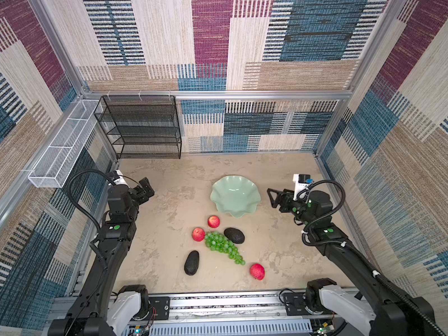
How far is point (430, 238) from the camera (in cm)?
64.1
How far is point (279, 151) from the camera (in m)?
1.279
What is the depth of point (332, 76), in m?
0.928
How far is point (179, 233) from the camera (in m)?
0.933
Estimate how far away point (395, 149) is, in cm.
75.0
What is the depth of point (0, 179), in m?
0.581
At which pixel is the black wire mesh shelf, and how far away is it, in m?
(133, 126), 1.125 m
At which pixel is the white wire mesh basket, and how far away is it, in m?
(51, 170), 0.714 m
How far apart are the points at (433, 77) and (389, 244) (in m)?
0.569
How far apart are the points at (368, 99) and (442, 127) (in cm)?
33.0
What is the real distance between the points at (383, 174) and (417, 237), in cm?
23.9
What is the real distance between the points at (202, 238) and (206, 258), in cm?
8.0
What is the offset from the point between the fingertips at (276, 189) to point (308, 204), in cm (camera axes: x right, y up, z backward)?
4.0, -3.1, 18.2
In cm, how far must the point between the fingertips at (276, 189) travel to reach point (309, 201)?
19.3
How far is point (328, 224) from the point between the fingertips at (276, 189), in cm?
22.7
